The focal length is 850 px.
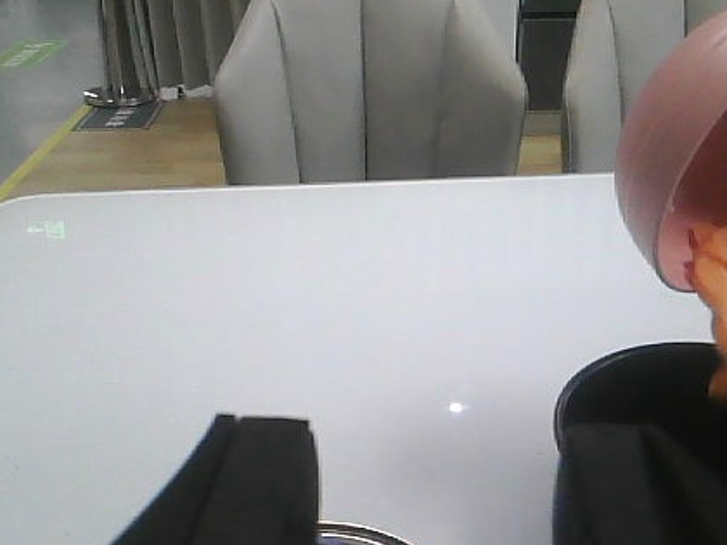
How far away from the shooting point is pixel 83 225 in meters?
0.86

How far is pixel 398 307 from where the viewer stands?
2.286 feet

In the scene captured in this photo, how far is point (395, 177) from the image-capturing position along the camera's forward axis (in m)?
1.43

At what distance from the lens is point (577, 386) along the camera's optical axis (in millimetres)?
432

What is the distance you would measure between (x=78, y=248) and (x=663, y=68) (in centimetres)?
61.5

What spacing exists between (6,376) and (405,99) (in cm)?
89.9

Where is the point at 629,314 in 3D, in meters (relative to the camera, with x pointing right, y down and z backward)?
(0.215, 0.034, -0.672)

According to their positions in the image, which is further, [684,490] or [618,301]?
[618,301]

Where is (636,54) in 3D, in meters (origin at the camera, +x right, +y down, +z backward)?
(0.441, -0.353, -1.348)

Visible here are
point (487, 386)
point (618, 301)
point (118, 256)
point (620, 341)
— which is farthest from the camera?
point (118, 256)

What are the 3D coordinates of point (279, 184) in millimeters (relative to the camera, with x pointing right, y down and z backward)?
(-131, -139, -1357)

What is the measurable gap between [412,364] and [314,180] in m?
0.83

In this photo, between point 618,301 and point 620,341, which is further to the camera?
point 618,301

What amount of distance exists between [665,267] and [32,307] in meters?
0.54

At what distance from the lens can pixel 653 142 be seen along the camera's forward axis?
0.32 metres

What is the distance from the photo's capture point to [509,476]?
1.646ft

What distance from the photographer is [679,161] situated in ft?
1.00

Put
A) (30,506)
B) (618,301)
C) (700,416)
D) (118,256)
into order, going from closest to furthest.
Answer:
(700,416)
(30,506)
(618,301)
(118,256)

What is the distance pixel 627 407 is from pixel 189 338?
1.128ft

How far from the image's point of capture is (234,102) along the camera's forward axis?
128.4 centimetres

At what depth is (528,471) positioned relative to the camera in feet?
1.65

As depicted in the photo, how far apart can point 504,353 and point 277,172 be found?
2.609 ft

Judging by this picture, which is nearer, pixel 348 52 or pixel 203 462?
pixel 203 462
